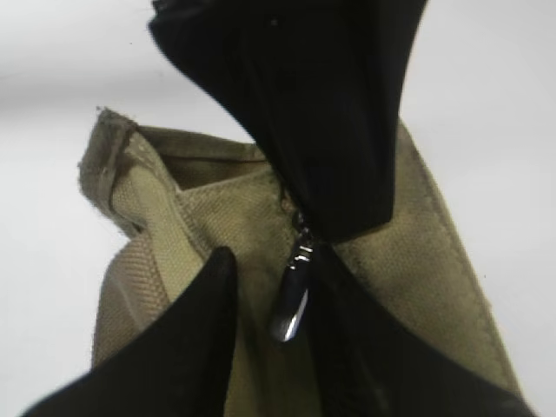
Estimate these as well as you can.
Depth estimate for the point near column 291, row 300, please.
Approximately 11.3 centimetres.
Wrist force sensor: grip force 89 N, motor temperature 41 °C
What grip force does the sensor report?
The sensor reports a grip force of 89 N.
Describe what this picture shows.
A close-up of black gripper parts around a small, shiny dark tab, with an olive-tan woven fabric item lying on a pale surface behind them.
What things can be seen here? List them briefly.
Black gripper parts, olive-tan fabric item, small dark pull tab, pale surface
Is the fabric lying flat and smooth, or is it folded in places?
It is folded in places, with a raised fold near the upper left.
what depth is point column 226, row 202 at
Approximately 11.2 centimetres.
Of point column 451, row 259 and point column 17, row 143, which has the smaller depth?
Point column 451, row 259.
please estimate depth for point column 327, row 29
Approximately 7.6 centimetres.
